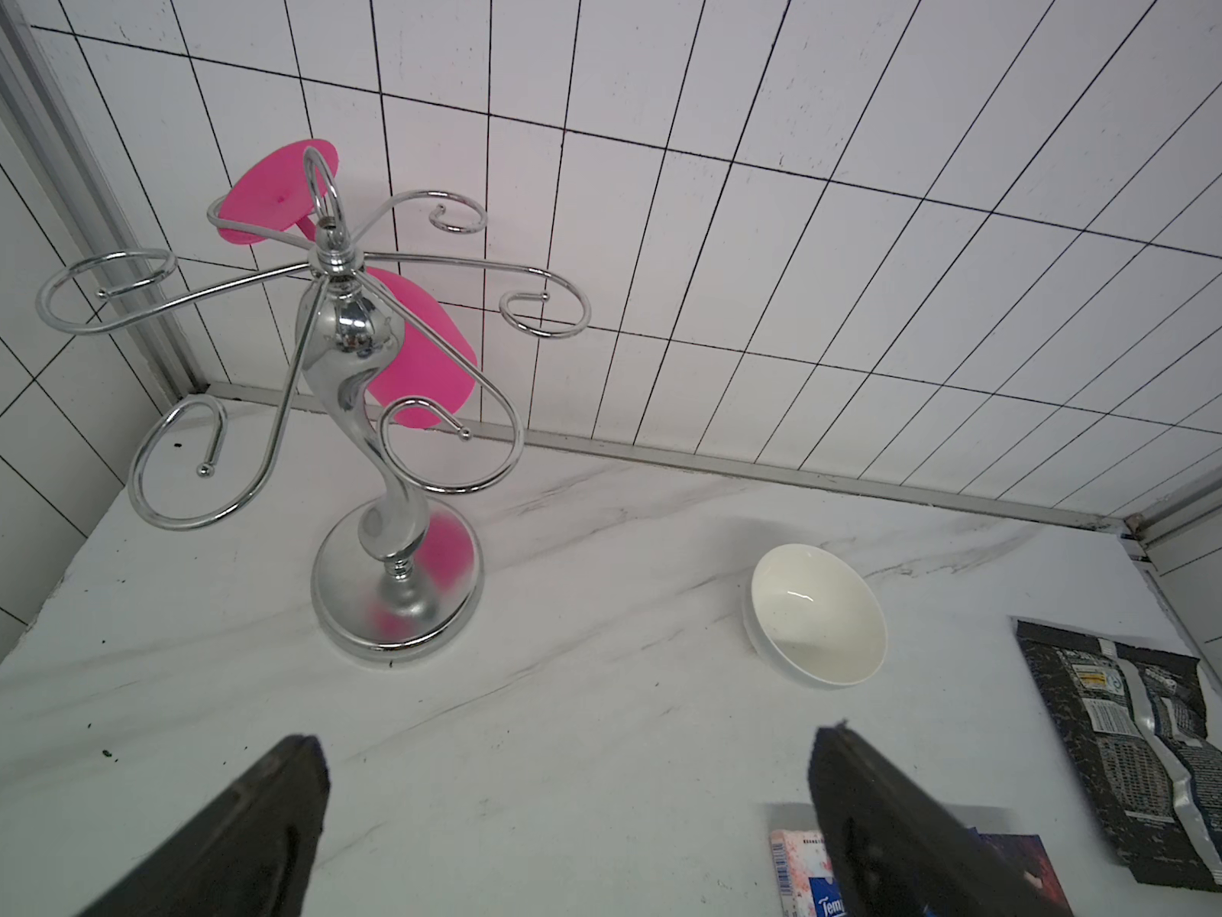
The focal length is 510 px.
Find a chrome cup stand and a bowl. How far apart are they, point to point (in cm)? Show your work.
Chrome cup stand: pixel (398, 565), depth ~ 43.1 cm
Bowl: pixel (815, 616), depth ~ 48.5 cm
Gap across the image ~ 38.1 cm
Depth gap = 48.5 - 43.1 = 5.4 cm
Distance = sqrt(gap across the image**2 + depth gap**2) = sqrt(38.1**2 + 5.4**2) = 38.5 cm
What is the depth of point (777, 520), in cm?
56.6
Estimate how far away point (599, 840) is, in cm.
37.3
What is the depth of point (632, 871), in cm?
36.4
